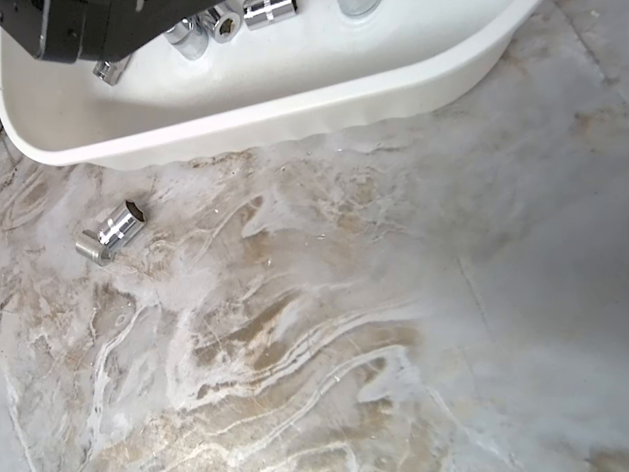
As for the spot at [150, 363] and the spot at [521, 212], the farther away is the spot at [150, 363].
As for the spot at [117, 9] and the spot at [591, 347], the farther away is the spot at [591, 347].
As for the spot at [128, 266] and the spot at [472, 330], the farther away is the spot at [128, 266].
